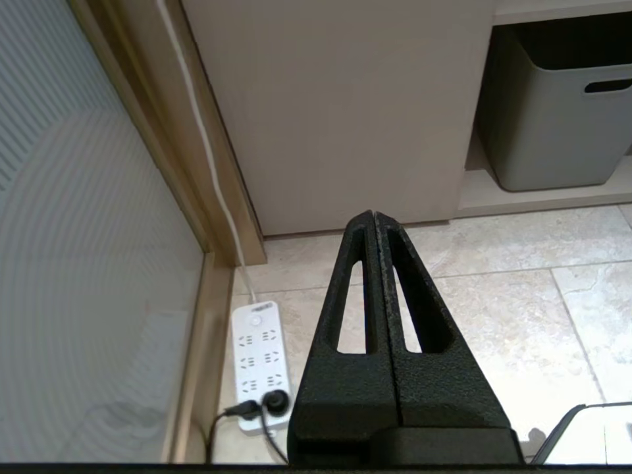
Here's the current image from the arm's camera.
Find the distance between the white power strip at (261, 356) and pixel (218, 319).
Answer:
Straight line: 4.2 in.
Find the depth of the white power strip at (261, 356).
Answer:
29.9 in, roughly.
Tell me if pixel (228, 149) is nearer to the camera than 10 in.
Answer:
no
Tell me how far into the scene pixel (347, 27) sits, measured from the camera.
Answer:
About 23.0 in.
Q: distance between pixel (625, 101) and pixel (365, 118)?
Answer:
Estimated: 18.0 in.
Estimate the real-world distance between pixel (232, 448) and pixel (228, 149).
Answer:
Around 18.9 in.
